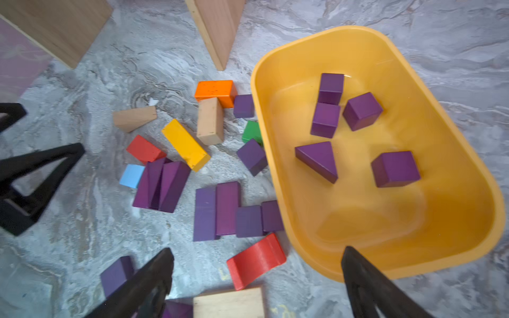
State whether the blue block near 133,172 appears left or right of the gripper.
Left

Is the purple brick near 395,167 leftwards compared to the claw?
No

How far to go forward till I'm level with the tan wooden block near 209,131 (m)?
Approximately 0.173 meters

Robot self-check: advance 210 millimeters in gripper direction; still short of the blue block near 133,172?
No

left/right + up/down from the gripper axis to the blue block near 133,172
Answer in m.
Left 0.171 meters / down 0.043 meters

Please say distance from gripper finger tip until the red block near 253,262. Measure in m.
Approximately 0.114 meters

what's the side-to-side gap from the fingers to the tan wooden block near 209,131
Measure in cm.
Left 6.5 centimeters

